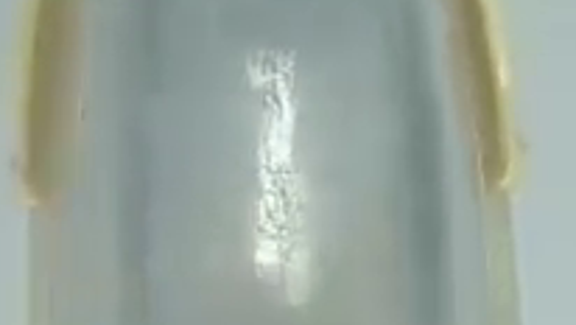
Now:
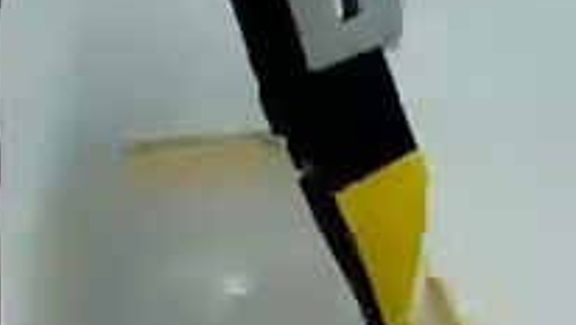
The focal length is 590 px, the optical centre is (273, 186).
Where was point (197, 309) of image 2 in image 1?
[239, 42]
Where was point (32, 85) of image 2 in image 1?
out of view
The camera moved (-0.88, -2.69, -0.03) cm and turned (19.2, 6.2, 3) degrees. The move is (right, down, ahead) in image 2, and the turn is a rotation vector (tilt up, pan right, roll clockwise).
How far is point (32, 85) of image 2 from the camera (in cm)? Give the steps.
Match in image 1: out of view, so can't triangulate
Depth ≈ 29.3 cm
